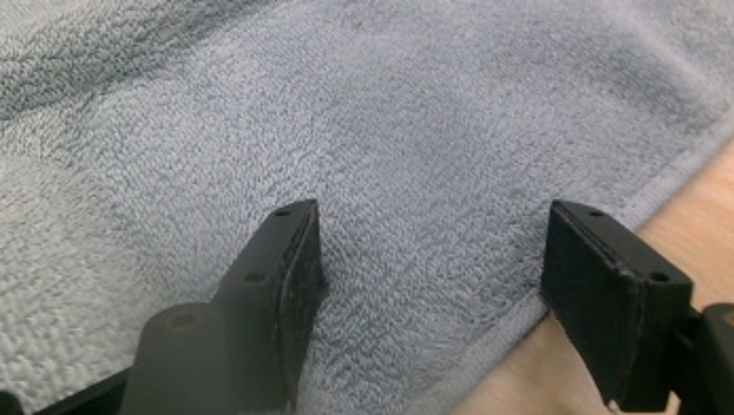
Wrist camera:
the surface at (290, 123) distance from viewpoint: 0.134 meters
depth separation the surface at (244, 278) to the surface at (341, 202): 0.041 meters
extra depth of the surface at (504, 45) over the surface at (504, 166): 0.029 meters
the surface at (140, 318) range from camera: 0.100 meters
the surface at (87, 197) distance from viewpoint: 0.121 meters
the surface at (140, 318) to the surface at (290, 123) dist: 0.064 meters
